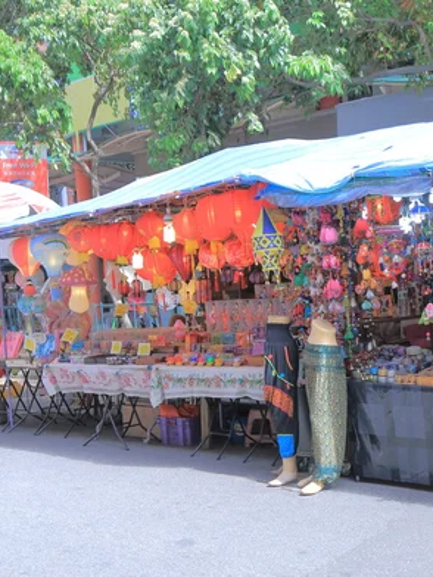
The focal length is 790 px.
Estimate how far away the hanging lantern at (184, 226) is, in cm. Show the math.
Edge pixels: (183, 208), (189, 240)
Actual size ≈ 29.9 cm
Size in pixels = √((189 − 183)² + (240 − 208)²) = 33 px
Depth = focal length × actual size ÷ size in pixels = 790 × 29.9 ÷ 33 = 715.8 cm
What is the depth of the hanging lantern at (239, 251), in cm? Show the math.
Edge pixels: (224, 253), (253, 253)
Actual size ≈ 27.3 cm
Size in pixels = 253 − 224 = 29 px
Depth = focal length × actual size ÷ size in pixels = 790 × 27.3 ÷ 29 = 743.7 cm
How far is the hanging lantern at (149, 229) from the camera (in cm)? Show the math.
Edge pixels: (151, 210), (151, 249)
Actual size ≈ 39.1 cm
Size in pixels = 249 − 210 = 39 px
Depth = focal length × actual size ÷ size in pixels = 790 × 39.1 ÷ 39 = 792.0 cm
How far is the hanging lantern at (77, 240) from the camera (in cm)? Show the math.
Edge pixels: (79, 225), (79, 252)
Actual size ≈ 29.4 cm
Size in pixels = 252 − 225 = 27 px
Depth = focal length × actual size ÷ size in pixels = 790 × 29.4 ÷ 27 = 860.2 cm
